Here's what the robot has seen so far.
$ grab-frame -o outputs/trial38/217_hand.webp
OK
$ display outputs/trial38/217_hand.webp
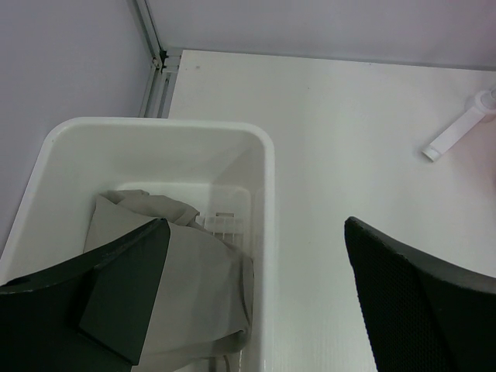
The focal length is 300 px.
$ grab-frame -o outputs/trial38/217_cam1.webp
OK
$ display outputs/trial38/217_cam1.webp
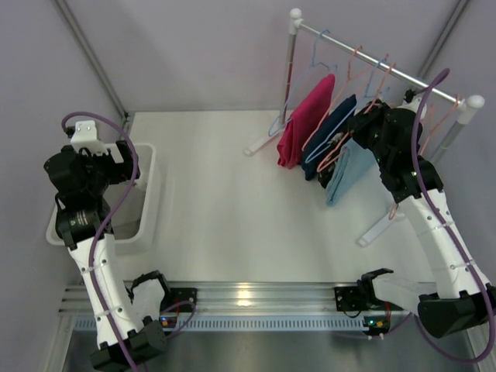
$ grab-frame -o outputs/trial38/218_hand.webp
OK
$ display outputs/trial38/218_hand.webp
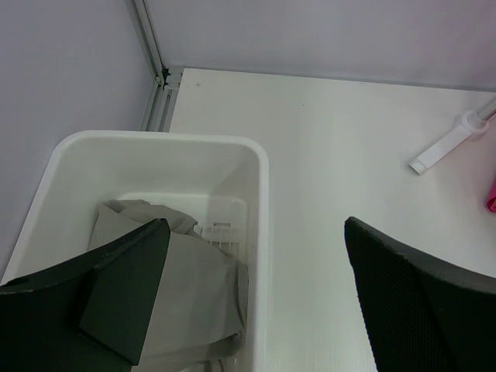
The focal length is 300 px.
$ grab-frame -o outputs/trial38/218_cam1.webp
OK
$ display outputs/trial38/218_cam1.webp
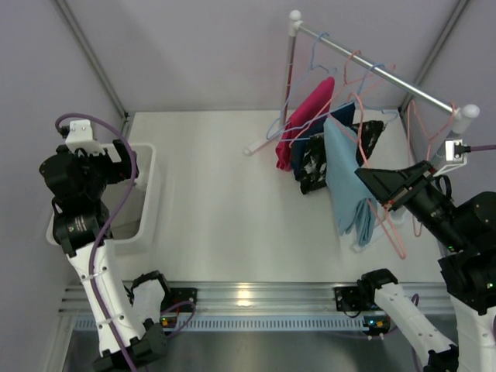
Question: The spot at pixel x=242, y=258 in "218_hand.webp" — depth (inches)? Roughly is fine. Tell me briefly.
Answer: Somewhere near 19 inches.

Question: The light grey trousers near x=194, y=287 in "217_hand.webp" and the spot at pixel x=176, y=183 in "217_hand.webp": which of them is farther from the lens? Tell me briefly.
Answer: The spot at pixel x=176, y=183 in "217_hand.webp".

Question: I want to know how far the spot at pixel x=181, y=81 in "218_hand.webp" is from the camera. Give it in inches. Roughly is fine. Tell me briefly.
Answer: Looks like 26 inches.

